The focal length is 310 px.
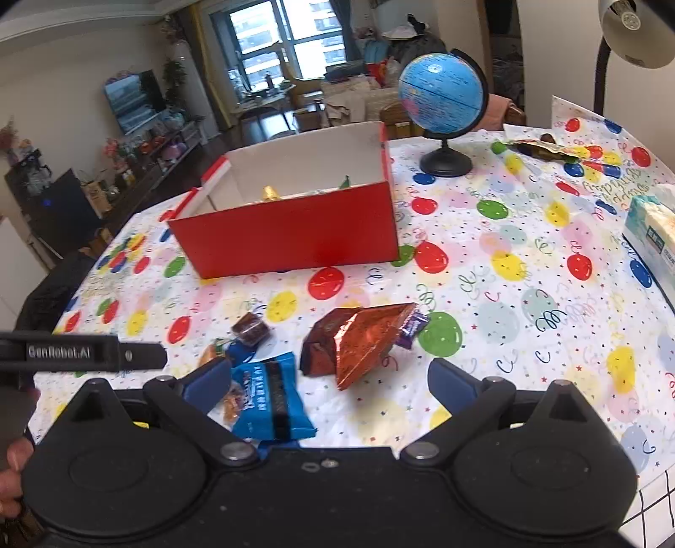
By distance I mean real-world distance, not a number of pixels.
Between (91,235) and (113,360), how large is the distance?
264.1cm

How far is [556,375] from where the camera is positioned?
0.724 feet

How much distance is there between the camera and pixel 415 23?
61.51 inches

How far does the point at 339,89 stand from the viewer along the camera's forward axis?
220.0cm

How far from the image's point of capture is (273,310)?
36.1 centimetres

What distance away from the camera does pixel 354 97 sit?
1.75 m

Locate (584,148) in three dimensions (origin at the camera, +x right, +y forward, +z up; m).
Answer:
(0.517, 0.437, 0.283)

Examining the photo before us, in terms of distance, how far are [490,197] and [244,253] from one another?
14.41 inches

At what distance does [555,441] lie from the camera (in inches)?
1.96

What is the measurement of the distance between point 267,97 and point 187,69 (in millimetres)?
1697

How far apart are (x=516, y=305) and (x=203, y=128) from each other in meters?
5.01

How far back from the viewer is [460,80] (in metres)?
0.36

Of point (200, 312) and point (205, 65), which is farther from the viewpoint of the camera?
point (205, 65)

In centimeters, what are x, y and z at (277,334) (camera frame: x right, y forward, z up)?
(-5.8, 33.4, -5.1)

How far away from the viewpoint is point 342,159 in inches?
19.44

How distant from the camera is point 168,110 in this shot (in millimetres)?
3515

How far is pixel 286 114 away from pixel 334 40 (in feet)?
6.09

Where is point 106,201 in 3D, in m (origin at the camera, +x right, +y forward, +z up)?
(-2.001, 2.193, 0.759)

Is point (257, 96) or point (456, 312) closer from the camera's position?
point (456, 312)

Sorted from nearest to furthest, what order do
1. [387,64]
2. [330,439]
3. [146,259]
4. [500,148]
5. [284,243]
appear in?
[330,439], [284,243], [500,148], [146,259], [387,64]

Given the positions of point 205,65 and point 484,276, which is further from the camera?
point 205,65

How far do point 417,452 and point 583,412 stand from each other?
2.08 inches

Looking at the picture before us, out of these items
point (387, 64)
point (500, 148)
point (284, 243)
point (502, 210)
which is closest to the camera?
point (284, 243)
